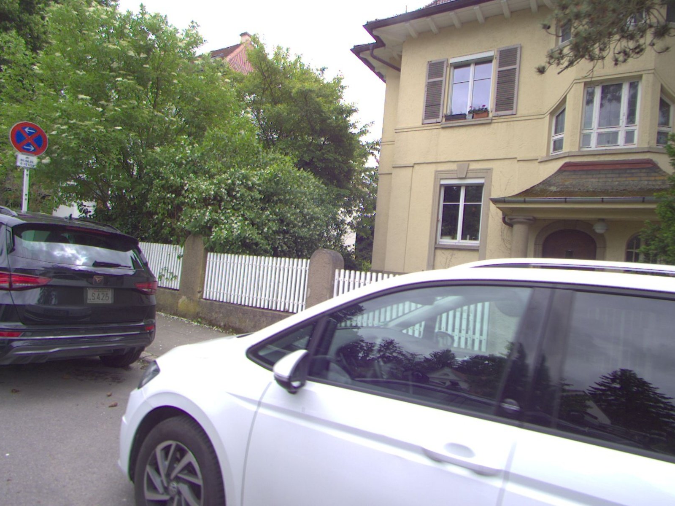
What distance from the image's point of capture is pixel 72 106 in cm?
763

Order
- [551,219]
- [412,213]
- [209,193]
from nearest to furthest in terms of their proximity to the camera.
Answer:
1. [209,193]
2. [551,219]
3. [412,213]

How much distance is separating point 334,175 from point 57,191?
7614 mm

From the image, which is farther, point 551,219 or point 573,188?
point 551,219

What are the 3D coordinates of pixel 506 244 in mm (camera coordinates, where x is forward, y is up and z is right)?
(10567, 204, 4366)

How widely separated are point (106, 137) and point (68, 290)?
201 inches

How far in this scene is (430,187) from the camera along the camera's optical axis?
1179cm

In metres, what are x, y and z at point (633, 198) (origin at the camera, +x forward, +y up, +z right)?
(7.71, 1.00, 5.64)

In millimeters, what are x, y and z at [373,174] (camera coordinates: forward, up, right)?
(16896, 3038, 1493)

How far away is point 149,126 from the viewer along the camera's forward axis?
8695 mm

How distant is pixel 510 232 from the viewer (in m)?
10.5

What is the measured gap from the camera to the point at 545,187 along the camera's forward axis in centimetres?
919

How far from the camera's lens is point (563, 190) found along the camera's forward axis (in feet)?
29.3

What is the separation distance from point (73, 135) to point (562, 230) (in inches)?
407

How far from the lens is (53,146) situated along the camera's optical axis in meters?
9.97

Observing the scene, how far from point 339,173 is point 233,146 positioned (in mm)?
6094

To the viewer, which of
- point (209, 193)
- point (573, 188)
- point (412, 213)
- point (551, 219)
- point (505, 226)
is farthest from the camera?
point (412, 213)

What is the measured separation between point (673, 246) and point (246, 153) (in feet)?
23.5

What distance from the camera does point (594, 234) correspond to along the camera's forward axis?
29.8 ft

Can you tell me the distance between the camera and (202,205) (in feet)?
26.2

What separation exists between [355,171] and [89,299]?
449 inches

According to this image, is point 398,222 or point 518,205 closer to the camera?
point 518,205
